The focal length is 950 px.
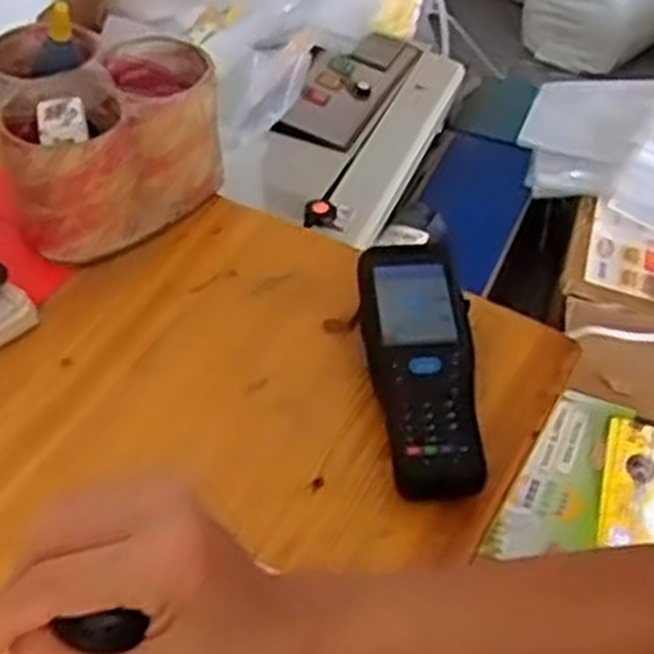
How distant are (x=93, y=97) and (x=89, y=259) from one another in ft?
0.363

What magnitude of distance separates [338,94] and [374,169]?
12.8cm

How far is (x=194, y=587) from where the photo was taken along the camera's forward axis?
0.298 meters

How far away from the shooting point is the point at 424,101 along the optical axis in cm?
127.1

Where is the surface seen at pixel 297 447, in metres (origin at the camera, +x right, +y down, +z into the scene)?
(-0.017, 0.071, 0.557)

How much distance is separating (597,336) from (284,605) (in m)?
0.715

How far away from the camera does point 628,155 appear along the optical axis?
116.5cm

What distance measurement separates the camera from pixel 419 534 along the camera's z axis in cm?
51.6

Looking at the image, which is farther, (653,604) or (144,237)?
(144,237)

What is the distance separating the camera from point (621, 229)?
3.647 feet

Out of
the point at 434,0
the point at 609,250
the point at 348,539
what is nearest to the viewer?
the point at 348,539

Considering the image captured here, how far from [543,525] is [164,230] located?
1.393ft

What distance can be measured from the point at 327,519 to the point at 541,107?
842 millimetres

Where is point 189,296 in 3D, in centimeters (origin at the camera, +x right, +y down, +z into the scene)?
(-9.3, -2.0, 63.9)

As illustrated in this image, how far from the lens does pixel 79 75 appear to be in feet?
2.127

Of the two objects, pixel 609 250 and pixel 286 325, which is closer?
pixel 286 325

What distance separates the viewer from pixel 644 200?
1.125 m

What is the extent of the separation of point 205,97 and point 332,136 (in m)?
0.524

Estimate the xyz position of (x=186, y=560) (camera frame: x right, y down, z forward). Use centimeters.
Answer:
(-4.5, 7.5, 29.9)

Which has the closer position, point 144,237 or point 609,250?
point 144,237

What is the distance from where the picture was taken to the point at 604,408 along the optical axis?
92.2 cm

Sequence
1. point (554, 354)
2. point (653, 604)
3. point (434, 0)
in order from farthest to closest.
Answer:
point (434, 0), point (554, 354), point (653, 604)

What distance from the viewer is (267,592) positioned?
329 millimetres
